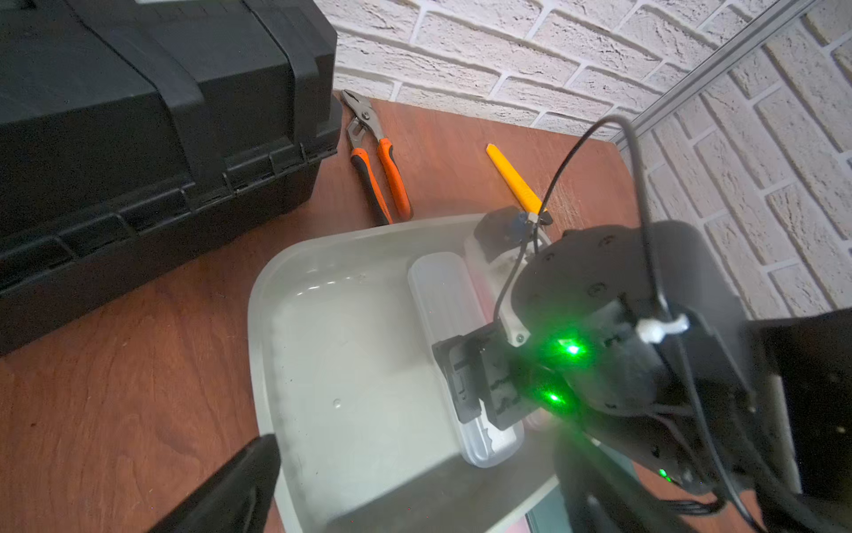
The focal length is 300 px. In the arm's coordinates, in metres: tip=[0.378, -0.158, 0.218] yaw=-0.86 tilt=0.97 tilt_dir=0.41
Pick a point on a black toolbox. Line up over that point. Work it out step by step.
Black toolbox: at (170, 109)
Where the gripper would land: (330, 430)
Offset right in the picture ≈ -0.115 m
Offset up in the picture ≈ 0.133 m
Picture right, in the arm's axes = (cos(yaw), sin(yaw)) = (cos(-0.86), sin(-0.86)) = (0.652, -0.758)
Picture up, in the arm's axes = (-sin(yaw), cos(yaw)) = (0.758, 0.652)
Move = offset right × picture right + offset up × picture up = -0.115 × (0.652, -0.758) + 0.133 × (0.758, 0.652) = (0.026, 0.174) m
New position = tip + move = (0.378, -0.158) + (0.026, 0.174) = (0.404, 0.016) m
Distance to move = √(0.026² + 0.174²) = 0.176 m
Already lined up (within 0.02 m)? 0.176 ≥ 0.02, so no
